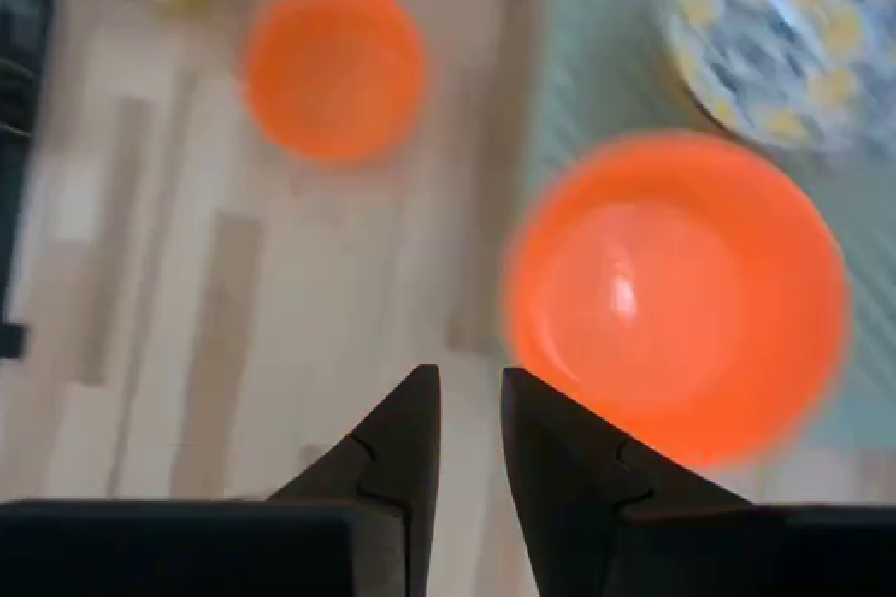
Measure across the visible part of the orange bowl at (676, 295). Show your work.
Real size ~ 12.1 cm
Edge pixels: (544, 200), (830, 382)
Apparent size = sqrt((830 - 544)**2 + (382 - 200)**2) = 339 px
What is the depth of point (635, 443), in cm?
7.2
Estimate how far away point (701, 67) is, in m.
0.240
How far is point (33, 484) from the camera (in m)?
0.390
